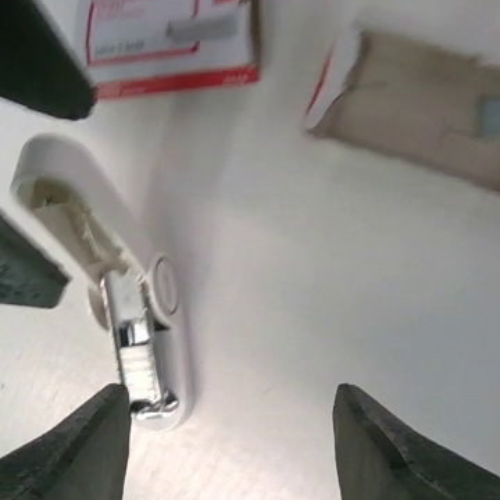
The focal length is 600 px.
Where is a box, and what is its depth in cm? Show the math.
Pixel: (411, 100)
Opposite edges: (422, 164), (458, 52)
Apparent size = √((458 − 422)² + (164 − 52)²) = 118 px
Real size ≈ 3.9 cm
Depth = focal length × real size / apparent size = 600 × 3.9 / 118 = 19.8 cm
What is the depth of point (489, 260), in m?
0.198
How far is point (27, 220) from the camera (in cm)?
24.4
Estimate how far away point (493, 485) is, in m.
0.087
